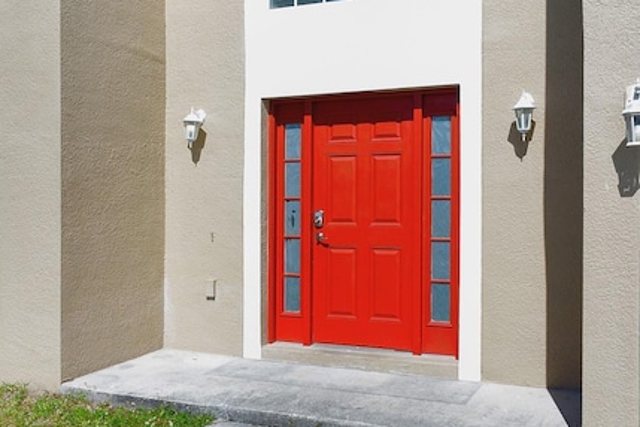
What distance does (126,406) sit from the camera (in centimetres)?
496

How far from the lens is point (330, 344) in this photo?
582 centimetres

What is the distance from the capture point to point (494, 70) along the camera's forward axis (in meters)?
5.02

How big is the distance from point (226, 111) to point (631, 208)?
3.64 m

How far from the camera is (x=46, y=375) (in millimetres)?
5324

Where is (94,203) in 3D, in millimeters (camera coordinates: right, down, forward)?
(-1861, -81, 5577)

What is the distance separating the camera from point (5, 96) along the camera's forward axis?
5.51 meters

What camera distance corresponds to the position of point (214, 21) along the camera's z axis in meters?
6.05

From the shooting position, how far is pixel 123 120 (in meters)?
5.83

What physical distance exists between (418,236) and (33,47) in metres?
3.43

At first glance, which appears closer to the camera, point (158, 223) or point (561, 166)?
point (561, 166)

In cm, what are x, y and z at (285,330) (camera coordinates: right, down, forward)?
(-30, 105, 598)

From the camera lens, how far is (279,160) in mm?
5967

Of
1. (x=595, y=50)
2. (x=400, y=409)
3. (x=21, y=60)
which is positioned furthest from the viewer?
(x=21, y=60)

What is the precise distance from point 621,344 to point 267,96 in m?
3.51

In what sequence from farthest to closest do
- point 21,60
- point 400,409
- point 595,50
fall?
point 21,60
point 400,409
point 595,50

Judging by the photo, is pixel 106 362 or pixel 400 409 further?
pixel 106 362

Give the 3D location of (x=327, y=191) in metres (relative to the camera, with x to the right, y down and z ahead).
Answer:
(0.07, -0.19, 5.80)

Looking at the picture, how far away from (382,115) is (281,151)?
39.4 inches

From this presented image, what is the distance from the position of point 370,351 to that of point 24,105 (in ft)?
11.3

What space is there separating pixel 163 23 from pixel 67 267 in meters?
2.45

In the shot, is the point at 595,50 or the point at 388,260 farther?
the point at 388,260

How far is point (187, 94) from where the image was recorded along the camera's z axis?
20.3 ft
